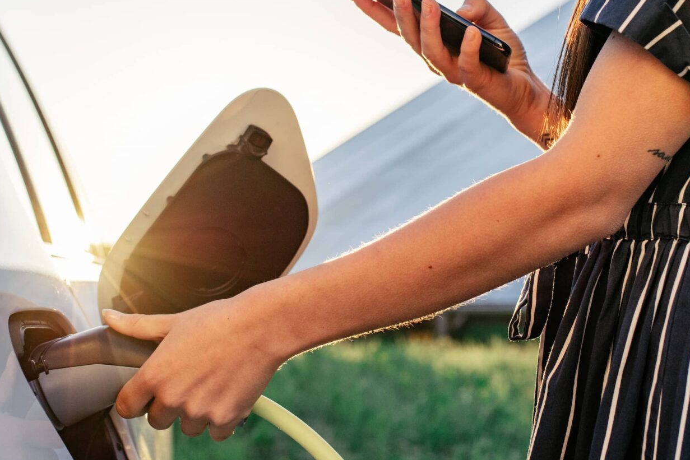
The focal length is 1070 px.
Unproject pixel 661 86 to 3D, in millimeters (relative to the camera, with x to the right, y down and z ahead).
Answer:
(262, -119, 870)

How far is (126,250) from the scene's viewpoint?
991mm

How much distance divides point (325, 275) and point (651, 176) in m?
0.29

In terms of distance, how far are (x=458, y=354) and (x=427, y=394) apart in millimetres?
1966

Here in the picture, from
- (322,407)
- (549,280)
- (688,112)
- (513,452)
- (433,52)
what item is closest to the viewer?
(688,112)

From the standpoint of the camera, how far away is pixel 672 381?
0.90 m

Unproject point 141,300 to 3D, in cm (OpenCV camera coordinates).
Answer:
(-19, 6, 102)

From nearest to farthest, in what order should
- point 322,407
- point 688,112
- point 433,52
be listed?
1. point 688,112
2. point 433,52
3. point 322,407

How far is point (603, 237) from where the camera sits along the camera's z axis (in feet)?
3.14

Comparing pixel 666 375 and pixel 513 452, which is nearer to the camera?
pixel 666 375

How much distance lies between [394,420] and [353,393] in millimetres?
510

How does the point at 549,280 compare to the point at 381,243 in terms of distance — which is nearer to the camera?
the point at 381,243

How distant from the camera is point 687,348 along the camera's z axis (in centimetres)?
90

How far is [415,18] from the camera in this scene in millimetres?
1336

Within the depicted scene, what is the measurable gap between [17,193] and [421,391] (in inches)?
167

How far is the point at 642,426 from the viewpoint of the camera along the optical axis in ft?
3.10

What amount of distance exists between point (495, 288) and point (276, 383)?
4.82 meters

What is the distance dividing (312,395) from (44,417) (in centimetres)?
443

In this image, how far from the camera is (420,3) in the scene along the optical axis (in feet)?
4.31

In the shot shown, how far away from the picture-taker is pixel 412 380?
571cm

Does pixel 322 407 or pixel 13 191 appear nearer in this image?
pixel 13 191

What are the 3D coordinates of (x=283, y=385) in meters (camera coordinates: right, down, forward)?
(-0.31, 0.79, 5.64)

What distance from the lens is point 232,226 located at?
0.99 metres
